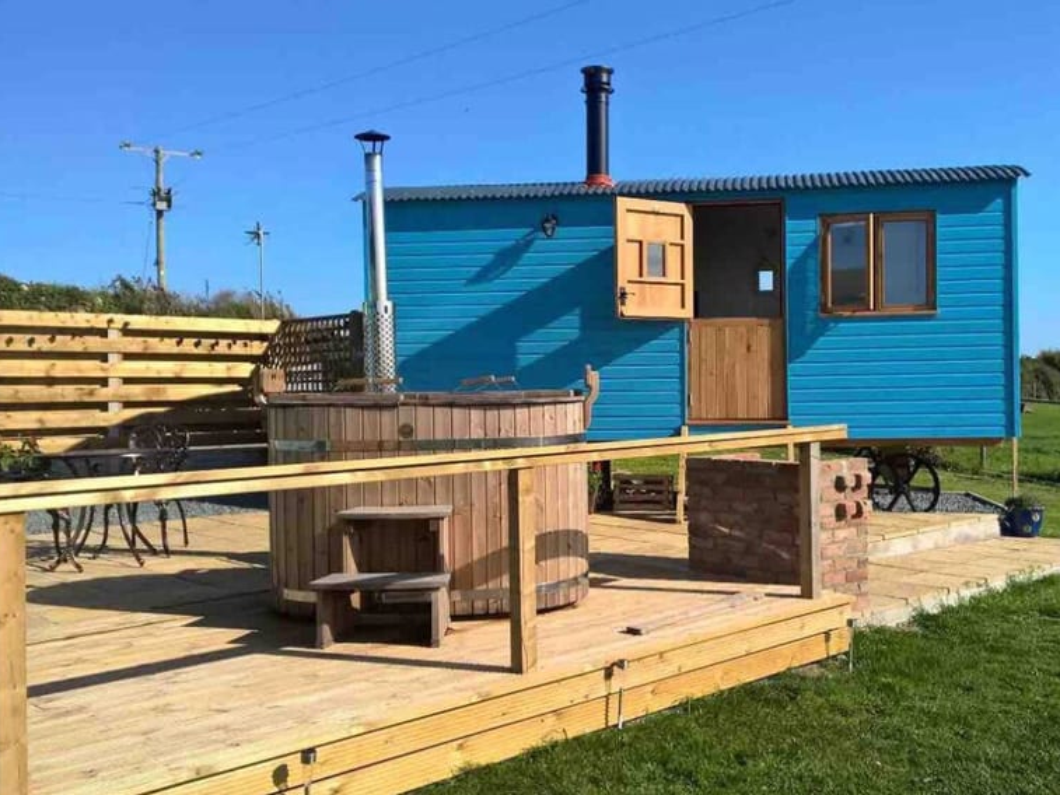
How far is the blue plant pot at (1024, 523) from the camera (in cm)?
871.1
